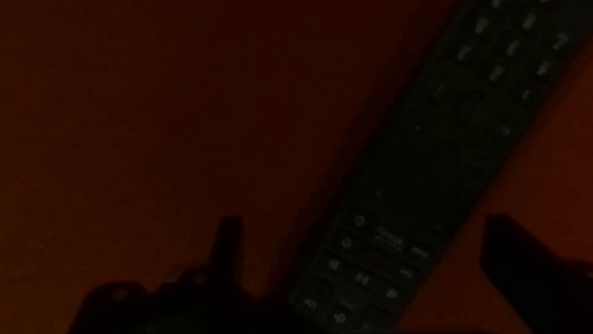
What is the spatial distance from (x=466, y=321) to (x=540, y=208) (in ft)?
0.188

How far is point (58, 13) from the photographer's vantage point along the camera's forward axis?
0.167 metres

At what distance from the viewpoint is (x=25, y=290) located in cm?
18.3

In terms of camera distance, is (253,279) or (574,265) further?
(253,279)

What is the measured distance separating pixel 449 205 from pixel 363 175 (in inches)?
1.35

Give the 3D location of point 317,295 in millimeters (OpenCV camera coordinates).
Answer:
(8, 49, 171)

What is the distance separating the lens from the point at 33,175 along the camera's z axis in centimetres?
17.5

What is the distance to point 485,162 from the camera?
16.8 centimetres

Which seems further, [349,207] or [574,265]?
[349,207]

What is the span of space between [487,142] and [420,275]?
0.183 feet

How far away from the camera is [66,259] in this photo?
0.182 meters

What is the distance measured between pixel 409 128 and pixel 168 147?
0.308ft

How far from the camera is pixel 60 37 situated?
16.8cm

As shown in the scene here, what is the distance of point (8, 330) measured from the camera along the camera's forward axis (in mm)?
186

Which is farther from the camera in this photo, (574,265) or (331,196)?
(331,196)

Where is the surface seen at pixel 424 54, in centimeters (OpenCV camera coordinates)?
(4.7, -4.2, 16.8)

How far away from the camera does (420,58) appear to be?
17.0 centimetres

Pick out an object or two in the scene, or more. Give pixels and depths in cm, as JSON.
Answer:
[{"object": "remote", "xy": [437, 153], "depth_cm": 16.7}]
